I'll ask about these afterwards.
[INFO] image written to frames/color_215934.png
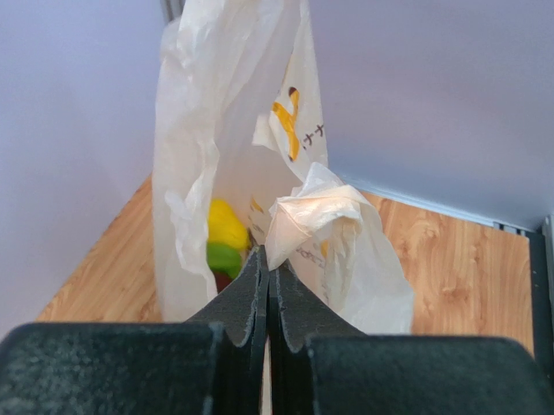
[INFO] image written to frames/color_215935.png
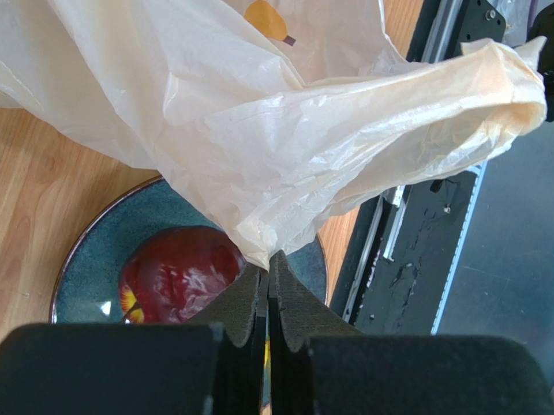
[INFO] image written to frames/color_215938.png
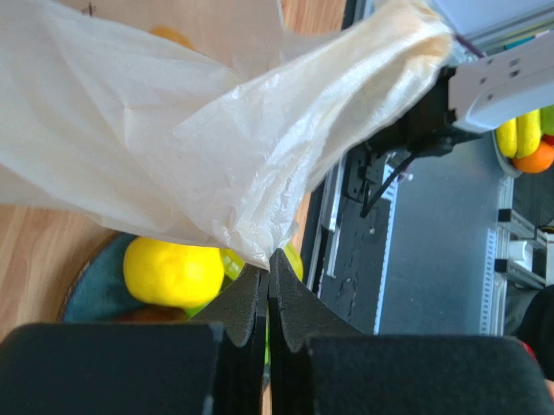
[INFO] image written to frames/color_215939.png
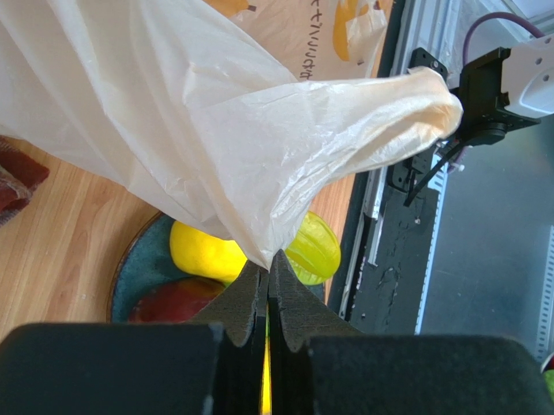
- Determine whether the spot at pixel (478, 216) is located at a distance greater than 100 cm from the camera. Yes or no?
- no
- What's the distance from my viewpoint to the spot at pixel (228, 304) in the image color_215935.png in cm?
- The spot at pixel (228, 304) in the image color_215935.png has a depth from the camera of 9 cm.
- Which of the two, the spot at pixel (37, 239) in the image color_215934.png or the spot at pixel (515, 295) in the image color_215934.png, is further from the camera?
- For the spot at pixel (37, 239) in the image color_215934.png versus the spot at pixel (515, 295) in the image color_215934.png, the deeper object is the spot at pixel (515, 295) in the image color_215934.png.
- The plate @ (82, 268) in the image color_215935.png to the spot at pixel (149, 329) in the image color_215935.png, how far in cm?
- Between the plate @ (82, 268) in the image color_215935.png and the spot at pixel (149, 329) in the image color_215935.png, the distance is 23 cm.
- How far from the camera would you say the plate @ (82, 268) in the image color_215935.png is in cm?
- The distance from the camera to the plate @ (82, 268) in the image color_215935.png is 23 cm.
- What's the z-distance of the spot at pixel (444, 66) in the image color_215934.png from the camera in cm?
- Seen from the camera, the spot at pixel (444, 66) in the image color_215934.png lies at a depth of 57 cm.
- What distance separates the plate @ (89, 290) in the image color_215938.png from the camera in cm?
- The image puts the plate @ (89, 290) in the image color_215938.png at a depth of 27 cm.
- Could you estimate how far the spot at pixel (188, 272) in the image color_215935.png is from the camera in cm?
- The distance between the lens and the spot at pixel (188, 272) in the image color_215935.png is 21 cm.
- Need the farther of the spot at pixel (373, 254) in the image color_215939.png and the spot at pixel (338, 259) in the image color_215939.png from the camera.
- Out of the spot at pixel (373, 254) in the image color_215939.png and the spot at pixel (338, 259) in the image color_215939.png, the one further from the camera is the spot at pixel (373, 254) in the image color_215939.png.
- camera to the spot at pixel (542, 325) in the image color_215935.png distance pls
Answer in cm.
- The spot at pixel (542, 325) in the image color_215935.png sits 57 cm from the camera.
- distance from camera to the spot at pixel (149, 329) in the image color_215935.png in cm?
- From the lens, the spot at pixel (149, 329) in the image color_215935.png is about 3 cm away.
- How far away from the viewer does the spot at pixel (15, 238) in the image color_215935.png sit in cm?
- Looking through the camera, the spot at pixel (15, 238) in the image color_215935.png is about 23 cm away.
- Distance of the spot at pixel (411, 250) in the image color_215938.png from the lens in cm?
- The distance from the camera to the spot at pixel (411, 250) in the image color_215938.png is 58 cm.
